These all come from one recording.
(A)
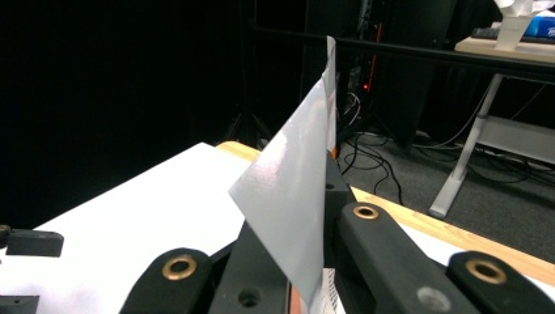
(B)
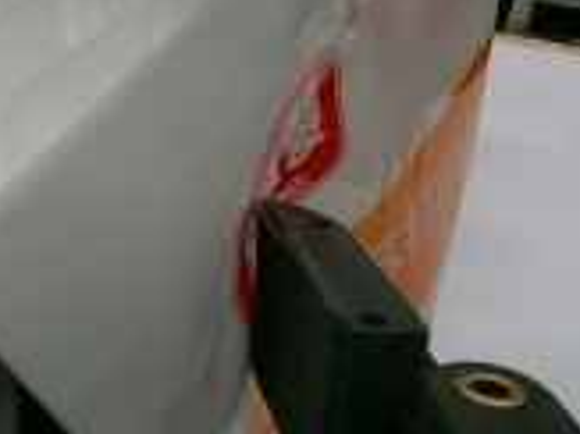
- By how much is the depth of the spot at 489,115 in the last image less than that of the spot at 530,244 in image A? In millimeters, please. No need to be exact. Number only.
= 765
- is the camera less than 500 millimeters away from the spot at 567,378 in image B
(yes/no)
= Yes
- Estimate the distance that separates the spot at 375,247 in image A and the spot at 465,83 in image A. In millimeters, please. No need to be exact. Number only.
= 1897
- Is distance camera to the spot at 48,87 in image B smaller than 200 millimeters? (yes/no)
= No
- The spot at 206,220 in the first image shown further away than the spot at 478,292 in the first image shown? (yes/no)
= Yes
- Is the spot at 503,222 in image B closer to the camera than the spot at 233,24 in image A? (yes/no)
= Yes
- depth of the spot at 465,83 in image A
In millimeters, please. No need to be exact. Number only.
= 1588
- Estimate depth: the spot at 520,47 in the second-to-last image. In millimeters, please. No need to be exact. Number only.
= 917
